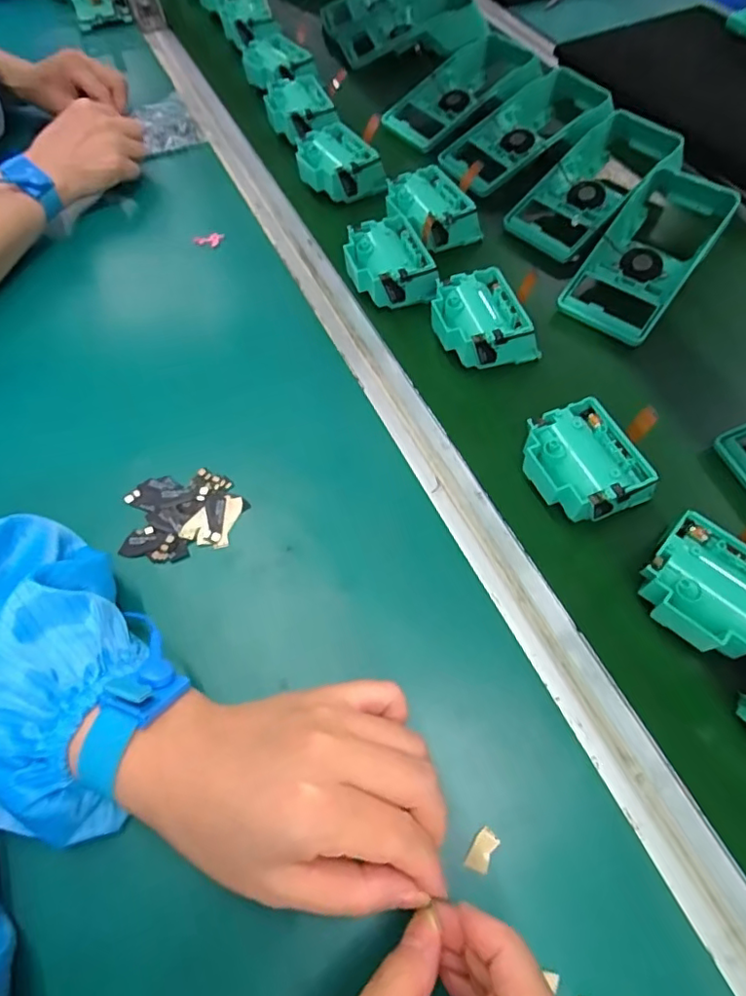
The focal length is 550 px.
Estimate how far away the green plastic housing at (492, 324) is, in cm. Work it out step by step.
Endpoints: (430, 323), (533, 323)
Real size ≈ 8.4 cm
Size in the image = 533 - 430 = 103 px
Depth = focal length * real size / size in the image = 550 * 8.4 / 103 = 44.9 cm
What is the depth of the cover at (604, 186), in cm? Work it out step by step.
Endpoints: (525, 243), (659, 125)
Real size ≈ 17.4 cm
Size in the image = sqrt((659 - 525)^2 + (243 - 125)^2) = 179 px
Depth = focal length * real size / size in the image = 550 * 17.4 / 179 = 53.5 cm
